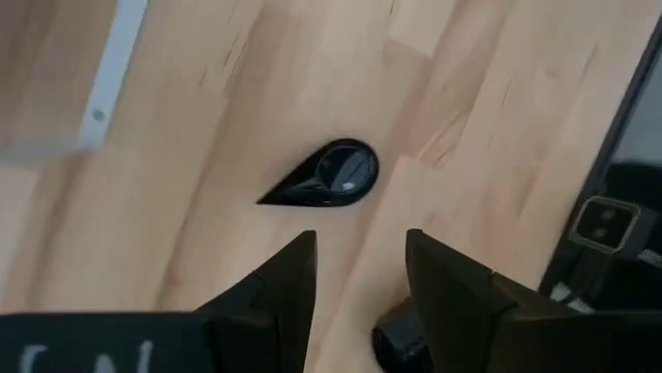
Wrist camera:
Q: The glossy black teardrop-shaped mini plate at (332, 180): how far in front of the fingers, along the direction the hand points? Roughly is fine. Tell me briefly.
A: Estimated 14 cm.
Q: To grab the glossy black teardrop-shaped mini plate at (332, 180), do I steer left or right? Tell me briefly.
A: Looks like left.
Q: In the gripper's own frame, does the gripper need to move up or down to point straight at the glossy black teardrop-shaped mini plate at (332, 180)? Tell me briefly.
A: The gripper should go down.
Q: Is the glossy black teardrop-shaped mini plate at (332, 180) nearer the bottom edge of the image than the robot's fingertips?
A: No.
